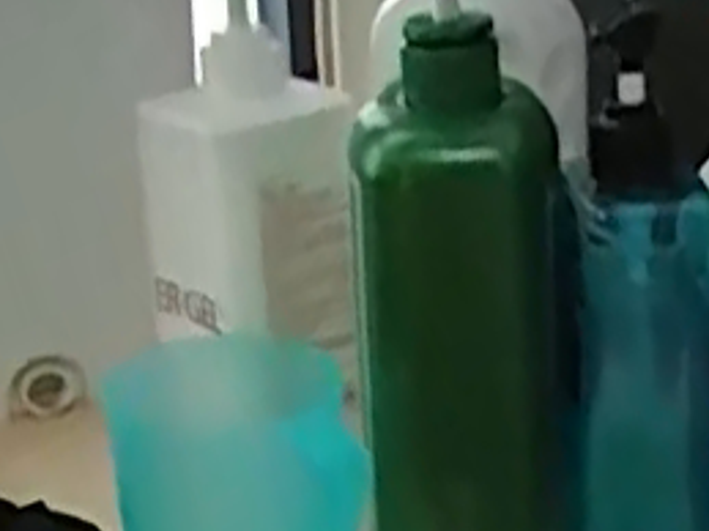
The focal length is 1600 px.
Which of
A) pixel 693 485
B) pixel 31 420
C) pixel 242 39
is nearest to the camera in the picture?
pixel 693 485

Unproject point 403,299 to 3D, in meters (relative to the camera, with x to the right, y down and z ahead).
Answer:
(0.017, 0.012, 0.553)

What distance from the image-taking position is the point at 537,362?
55.4 cm

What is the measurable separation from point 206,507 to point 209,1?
0.292 m

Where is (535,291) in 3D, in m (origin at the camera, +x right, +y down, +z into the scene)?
(0.062, 0.009, 0.546)

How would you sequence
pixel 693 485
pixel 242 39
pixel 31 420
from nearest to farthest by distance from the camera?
pixel 693 485 → pixel 242 39 → pixel 31 420

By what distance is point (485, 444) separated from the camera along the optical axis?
0.561m

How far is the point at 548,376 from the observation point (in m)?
0.556

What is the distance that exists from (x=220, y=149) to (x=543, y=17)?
14.8 cm

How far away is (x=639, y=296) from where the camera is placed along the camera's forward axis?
571 mm

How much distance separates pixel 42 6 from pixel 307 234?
183mm

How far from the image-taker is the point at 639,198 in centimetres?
55.8

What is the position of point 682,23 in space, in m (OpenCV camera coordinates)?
(0.117, -0.087, 0.568)

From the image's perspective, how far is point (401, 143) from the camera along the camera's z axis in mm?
541

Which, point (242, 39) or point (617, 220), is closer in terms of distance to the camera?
point (617, 220)

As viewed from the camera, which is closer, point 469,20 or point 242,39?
point 469,20

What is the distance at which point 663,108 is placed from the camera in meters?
0.569

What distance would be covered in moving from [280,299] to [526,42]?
14.6cm

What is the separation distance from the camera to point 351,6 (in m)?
0.769

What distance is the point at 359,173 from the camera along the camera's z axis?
21.30 inches

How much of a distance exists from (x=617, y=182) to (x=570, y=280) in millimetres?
39

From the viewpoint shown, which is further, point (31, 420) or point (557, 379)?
point (31, 420)

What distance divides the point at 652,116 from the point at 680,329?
0.264 ft
